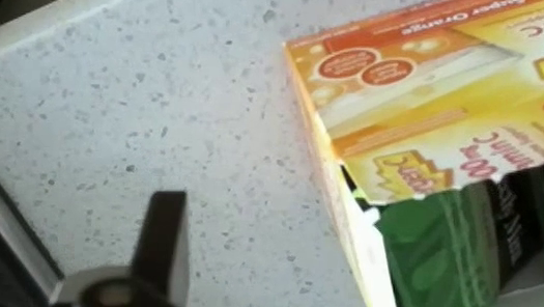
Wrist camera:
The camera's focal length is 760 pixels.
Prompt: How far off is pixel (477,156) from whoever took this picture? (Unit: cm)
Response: 20.6

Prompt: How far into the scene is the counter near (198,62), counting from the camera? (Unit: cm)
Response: 31.6

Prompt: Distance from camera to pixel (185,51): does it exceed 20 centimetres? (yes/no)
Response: yes

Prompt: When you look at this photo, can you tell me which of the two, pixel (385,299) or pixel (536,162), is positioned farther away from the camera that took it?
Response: pixel (385,299)

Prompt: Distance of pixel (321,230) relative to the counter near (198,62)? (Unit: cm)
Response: 10.5

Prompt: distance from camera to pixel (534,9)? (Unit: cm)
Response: 28.4

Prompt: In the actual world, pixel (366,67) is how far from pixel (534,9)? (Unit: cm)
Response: 6.7

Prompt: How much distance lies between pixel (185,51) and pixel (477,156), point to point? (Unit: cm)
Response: 14.7

